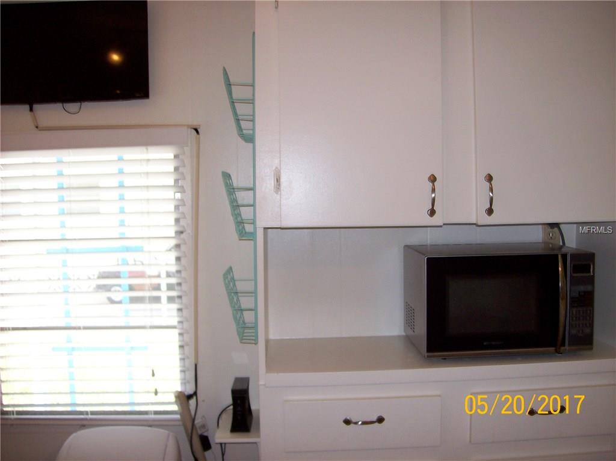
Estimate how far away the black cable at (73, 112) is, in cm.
200.0
